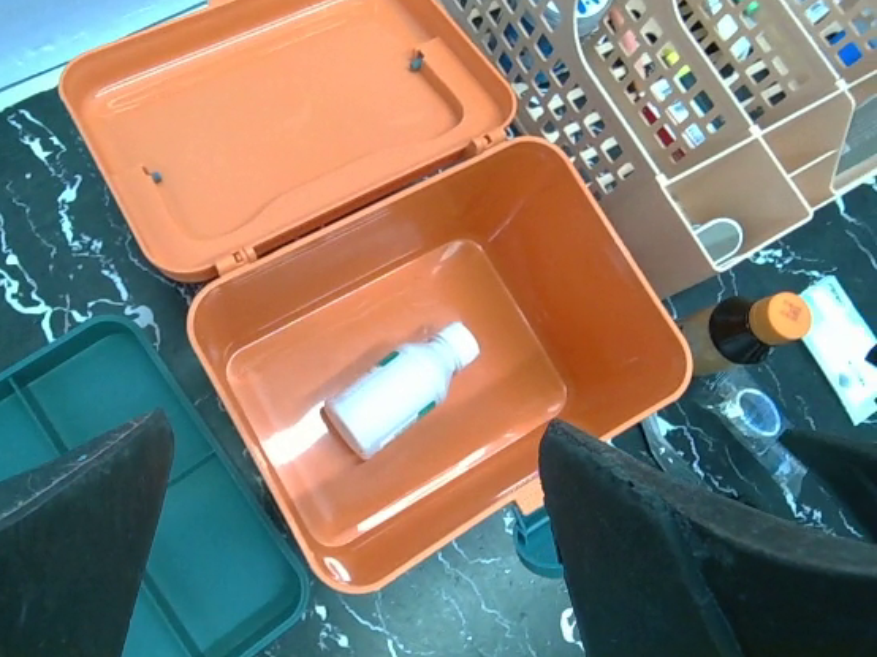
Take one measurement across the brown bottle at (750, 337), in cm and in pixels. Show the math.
True span ~ 4.2 cm
Endpoints: (738, 297), (758, 362)
Span in the image = sqrt((758 - 738)**2 + (362 - 297)**2) = 68 px
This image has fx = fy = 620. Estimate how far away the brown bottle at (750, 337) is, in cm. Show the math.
Distance from the camera = focal length * true span / span in the image = 620 * 4.2 / 68 = 38.3 cm
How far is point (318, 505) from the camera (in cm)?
39.3
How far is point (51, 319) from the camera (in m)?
0.40
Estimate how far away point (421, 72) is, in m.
0.37
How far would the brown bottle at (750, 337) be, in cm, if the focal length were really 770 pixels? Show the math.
Distance from the camera = focal length * true span / span in the image = 770 * 4.2 / 68 = 47.6 cm
